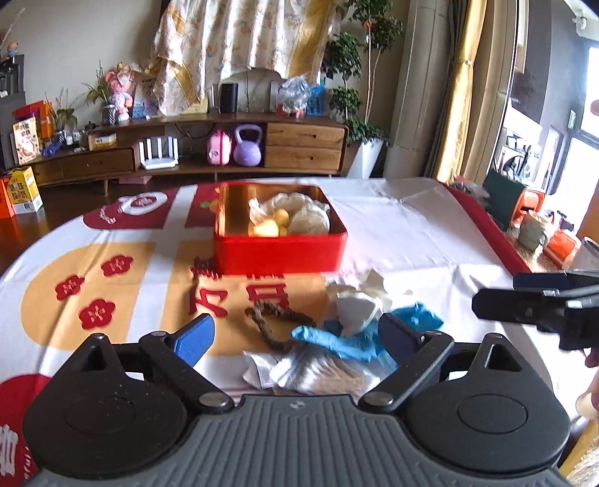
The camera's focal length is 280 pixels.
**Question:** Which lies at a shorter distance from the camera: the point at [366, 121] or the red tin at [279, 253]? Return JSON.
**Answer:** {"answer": "red tin at [279, 253]"}

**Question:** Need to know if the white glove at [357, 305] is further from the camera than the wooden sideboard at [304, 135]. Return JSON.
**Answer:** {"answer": false}

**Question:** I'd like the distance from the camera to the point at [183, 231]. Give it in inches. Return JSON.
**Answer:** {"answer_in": 17.5}

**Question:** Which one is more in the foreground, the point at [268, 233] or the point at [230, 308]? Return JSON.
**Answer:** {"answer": "point at [230, 308]"}

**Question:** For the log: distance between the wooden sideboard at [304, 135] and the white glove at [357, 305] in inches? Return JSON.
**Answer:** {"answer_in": 60.3}

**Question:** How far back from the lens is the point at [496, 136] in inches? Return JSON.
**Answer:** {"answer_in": 54.5}

